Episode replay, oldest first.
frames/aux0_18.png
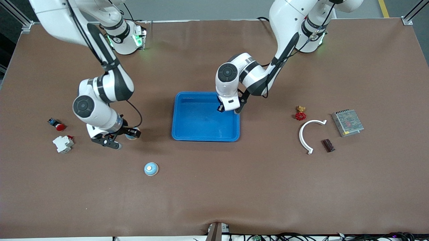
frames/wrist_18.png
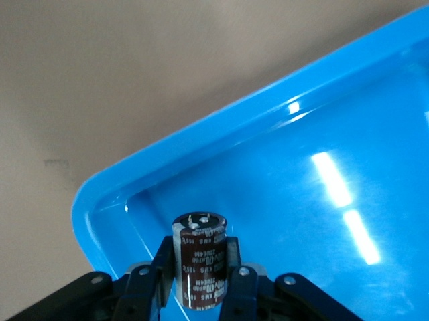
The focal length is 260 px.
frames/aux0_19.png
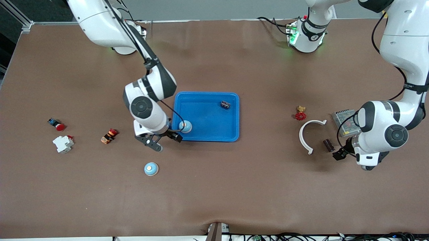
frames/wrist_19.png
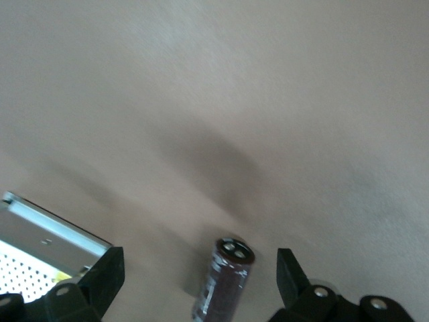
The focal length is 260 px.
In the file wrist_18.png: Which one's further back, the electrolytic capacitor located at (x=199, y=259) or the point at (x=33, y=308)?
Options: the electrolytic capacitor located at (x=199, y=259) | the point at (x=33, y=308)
the electrolytic capacitor located at (x=199, y=259)
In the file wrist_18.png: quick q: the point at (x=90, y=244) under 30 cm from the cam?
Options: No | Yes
Yes
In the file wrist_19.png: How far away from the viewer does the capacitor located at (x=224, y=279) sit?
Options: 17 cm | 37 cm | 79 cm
17 cm
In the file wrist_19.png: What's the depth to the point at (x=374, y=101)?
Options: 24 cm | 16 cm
16 cm
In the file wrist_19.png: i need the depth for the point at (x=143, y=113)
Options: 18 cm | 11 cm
18 cm
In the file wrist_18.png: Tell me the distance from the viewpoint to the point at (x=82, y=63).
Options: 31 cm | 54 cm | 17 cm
17 cm
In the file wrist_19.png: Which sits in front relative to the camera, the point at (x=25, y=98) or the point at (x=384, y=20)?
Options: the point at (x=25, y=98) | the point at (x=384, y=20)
the point at (x=384, y=20)
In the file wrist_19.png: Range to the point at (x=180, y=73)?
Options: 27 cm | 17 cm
17 cm
